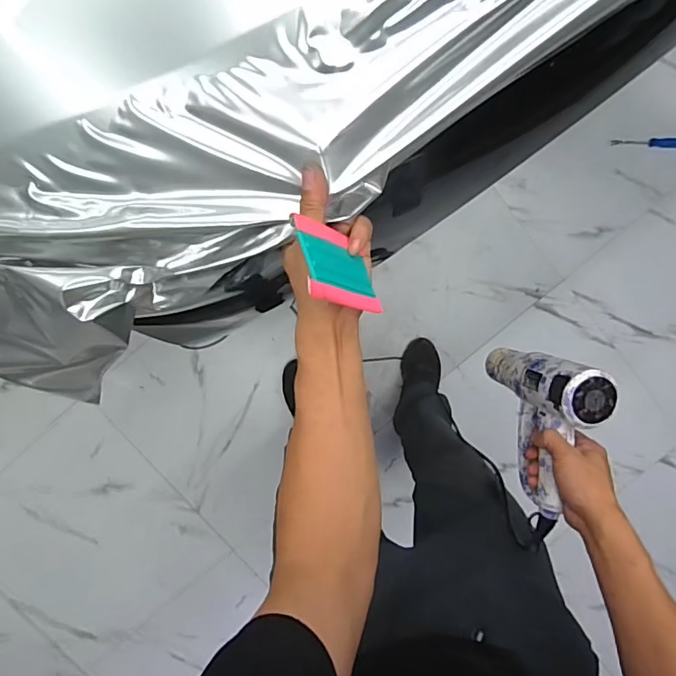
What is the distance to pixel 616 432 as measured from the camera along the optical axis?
58.12 inches

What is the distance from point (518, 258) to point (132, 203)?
1140mm

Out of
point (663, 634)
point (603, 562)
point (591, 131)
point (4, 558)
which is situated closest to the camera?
point (663, 634)

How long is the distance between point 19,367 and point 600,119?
54.18 inches

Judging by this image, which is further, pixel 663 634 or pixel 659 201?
pixel 659 201

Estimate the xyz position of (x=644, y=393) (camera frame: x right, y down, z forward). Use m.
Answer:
(0.893, 0.161, 1.431)

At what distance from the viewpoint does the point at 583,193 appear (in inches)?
51.66

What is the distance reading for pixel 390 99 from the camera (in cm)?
40.9

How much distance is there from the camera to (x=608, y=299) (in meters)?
1.38

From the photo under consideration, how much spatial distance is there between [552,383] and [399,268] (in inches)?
30.47

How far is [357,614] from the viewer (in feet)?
1.34

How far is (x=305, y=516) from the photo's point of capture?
42.3 centimetres

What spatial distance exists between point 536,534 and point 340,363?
1.180 ft

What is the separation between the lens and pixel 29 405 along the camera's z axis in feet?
4.35

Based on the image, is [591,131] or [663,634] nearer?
[663,634]

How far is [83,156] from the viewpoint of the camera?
41.4 centimetres

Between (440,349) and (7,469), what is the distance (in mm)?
1259

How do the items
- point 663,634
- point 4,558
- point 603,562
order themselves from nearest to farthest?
point 663,634 → point 603,562 → point 4,558

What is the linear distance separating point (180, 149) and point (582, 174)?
3.936 ft

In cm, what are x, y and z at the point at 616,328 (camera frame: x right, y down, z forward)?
(79.2, -2.8, 139.7)

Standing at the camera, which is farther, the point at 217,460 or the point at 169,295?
the point at 217,460

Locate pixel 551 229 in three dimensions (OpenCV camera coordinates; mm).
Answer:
(578, -294, 1331)

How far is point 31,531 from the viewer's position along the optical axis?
4.624ft
